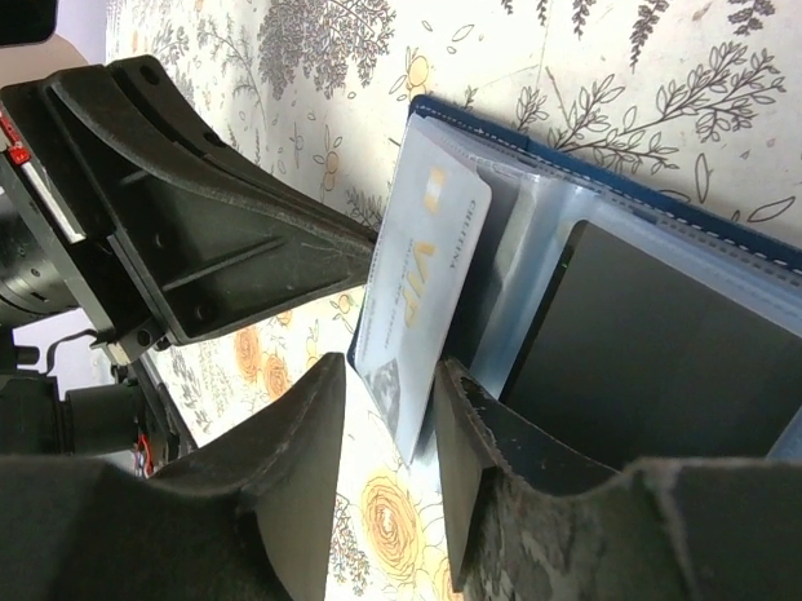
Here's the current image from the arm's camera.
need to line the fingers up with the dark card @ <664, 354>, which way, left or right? right
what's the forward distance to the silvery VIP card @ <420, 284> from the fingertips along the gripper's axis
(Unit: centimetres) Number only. 1.9
